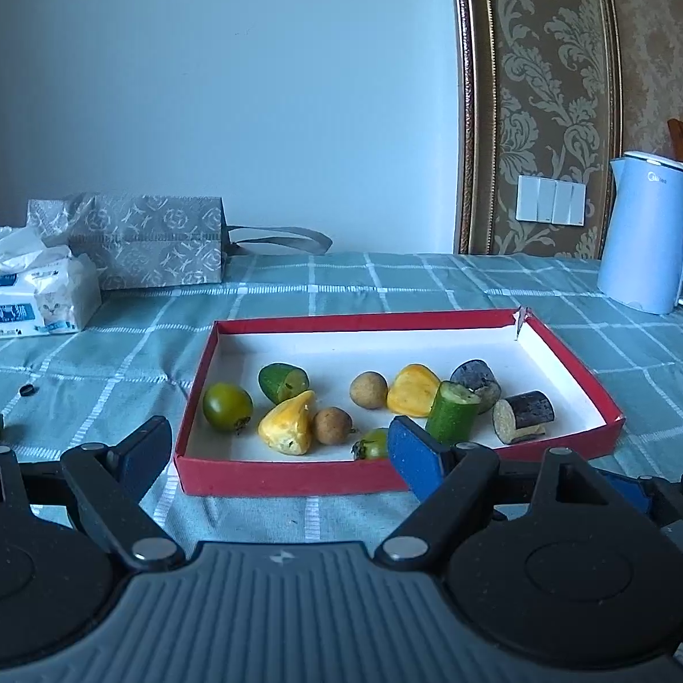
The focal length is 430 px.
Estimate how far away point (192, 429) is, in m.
0.279
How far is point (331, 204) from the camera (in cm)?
82.0
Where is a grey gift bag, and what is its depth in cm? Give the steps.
Location: (141, 239)
Edges: (179, 197), (179, 285)
Apparent size = 285 − 197 = 88 px
Actual size ≈ 11.7 cm
Depth = focal length × actual size ÷ apparent size = 430 × 11.7 ÷ 88 = 57.2 cm
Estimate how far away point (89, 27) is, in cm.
67.2
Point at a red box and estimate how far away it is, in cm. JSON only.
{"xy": [334, 348], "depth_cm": 40.1}
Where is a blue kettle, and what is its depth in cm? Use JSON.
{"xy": [643, 273], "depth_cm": 46.2}
